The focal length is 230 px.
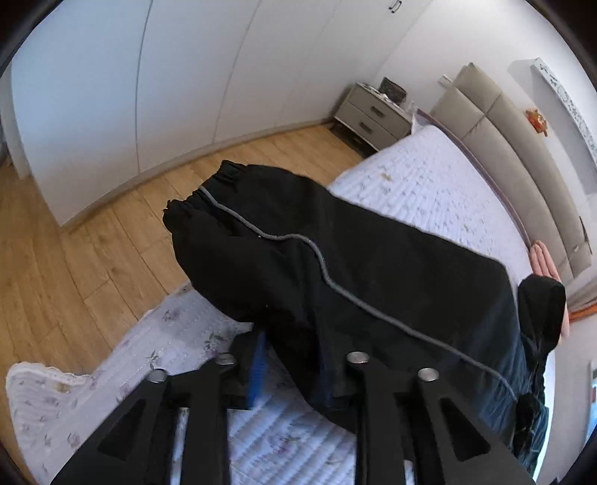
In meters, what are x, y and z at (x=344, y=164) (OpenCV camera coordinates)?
(0.299, -0.537, 1.282)

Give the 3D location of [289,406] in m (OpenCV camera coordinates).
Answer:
(-0.003, 0.098, 0.127)

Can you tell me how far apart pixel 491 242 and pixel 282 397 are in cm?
61.3

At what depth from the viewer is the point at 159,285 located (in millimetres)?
585

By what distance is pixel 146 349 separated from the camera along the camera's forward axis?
0.324 ft

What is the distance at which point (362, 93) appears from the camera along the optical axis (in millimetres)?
1194

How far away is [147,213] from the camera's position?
0.659 metres

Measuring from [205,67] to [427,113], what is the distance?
127.8 cm

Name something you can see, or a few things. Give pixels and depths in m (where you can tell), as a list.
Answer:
- beige headboard (522, 149)
- floral white quilt (187, 336): 0.116 m
- grey nightstand (373, 112): 1.237 m

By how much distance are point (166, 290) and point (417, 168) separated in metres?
0.698

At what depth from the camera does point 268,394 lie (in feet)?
0.416

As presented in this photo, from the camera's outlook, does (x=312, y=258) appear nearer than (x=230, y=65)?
Yes

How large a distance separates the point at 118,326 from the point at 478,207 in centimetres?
108.9

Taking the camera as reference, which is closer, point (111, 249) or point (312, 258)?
point (312, 258)

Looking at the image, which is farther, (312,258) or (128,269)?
(128,269)

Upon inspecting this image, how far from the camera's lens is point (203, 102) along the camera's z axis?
61.9 centimetres

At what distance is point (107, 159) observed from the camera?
1.585 ft

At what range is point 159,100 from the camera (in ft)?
1.575
